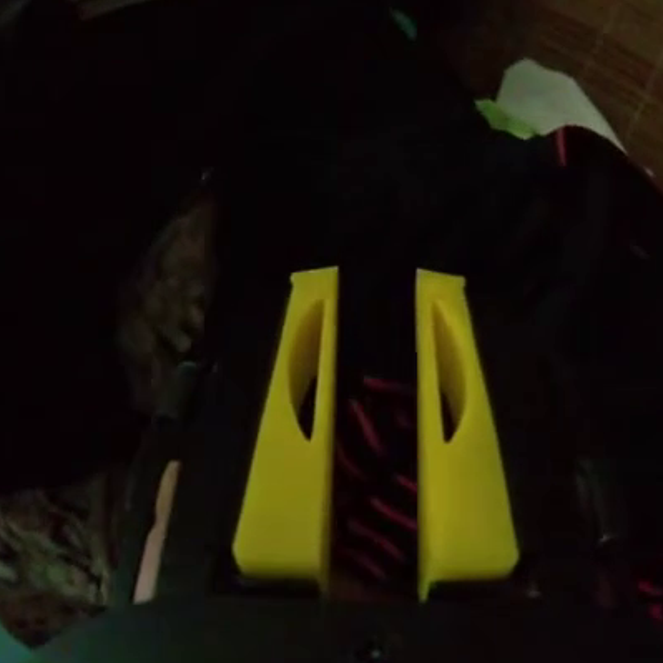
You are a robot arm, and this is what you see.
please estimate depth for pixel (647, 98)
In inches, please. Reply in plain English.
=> The distance between the lens and pixel (647, 98) is 18.8 in.
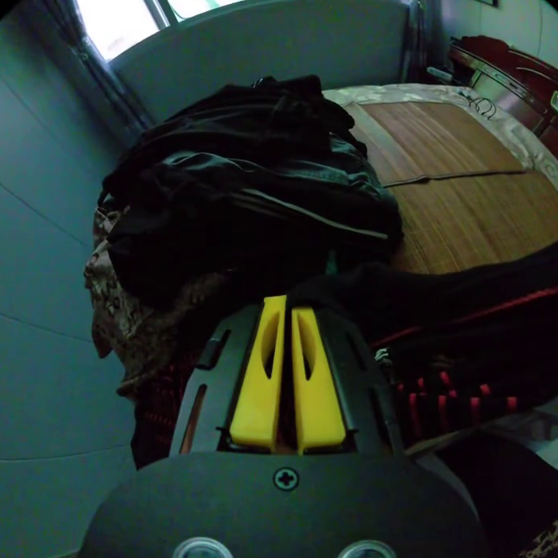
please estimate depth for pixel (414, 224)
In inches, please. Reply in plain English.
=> The distance between the lens and pixel (414, 224) is 31.4 in.
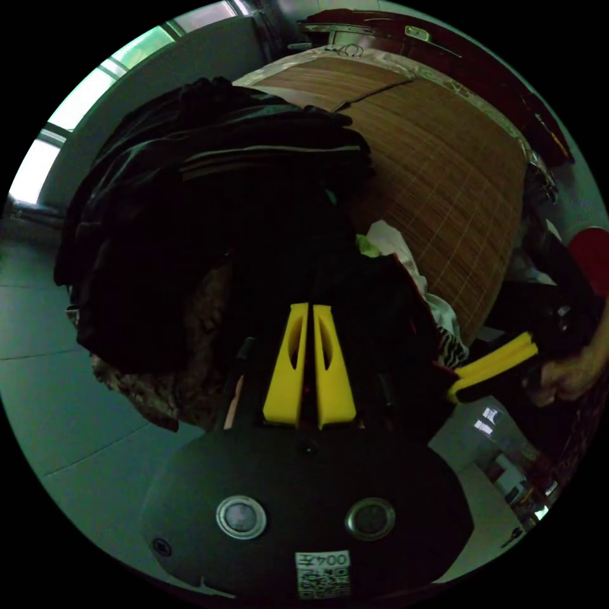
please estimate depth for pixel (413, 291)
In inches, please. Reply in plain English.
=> The distance between the lens and pixel (413, 291) is 10.4 in.
